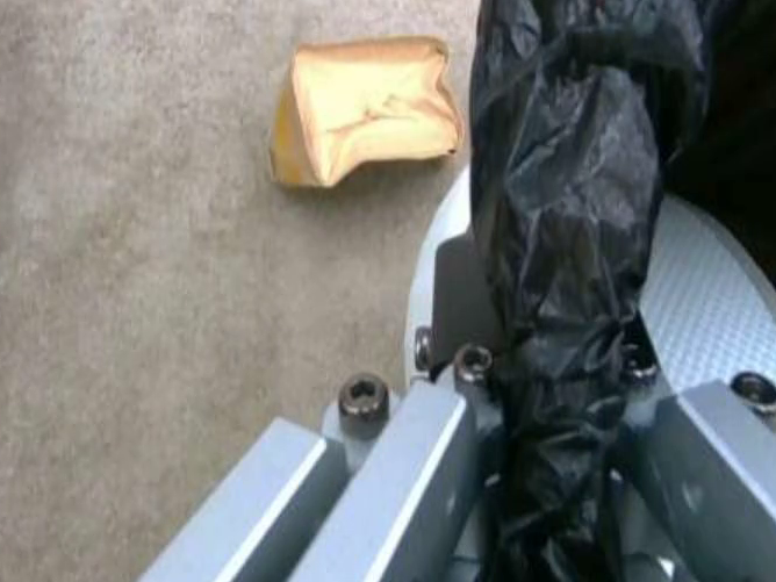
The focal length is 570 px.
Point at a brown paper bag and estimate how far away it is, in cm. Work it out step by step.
Position in the image: (368, 109)
Edges: (275, 120), (455, 102)
Size in the image = sqrt((455 - 275)^2 + (120 - 102)^2) = 181 px
True size ≈ 15.0 cm
Distance from the camera = focal length * true size / size in the image = 570 * 15.0 / 181 = 47.2 cm
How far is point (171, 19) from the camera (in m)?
0.503
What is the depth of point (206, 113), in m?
0.490
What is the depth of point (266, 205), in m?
0.483
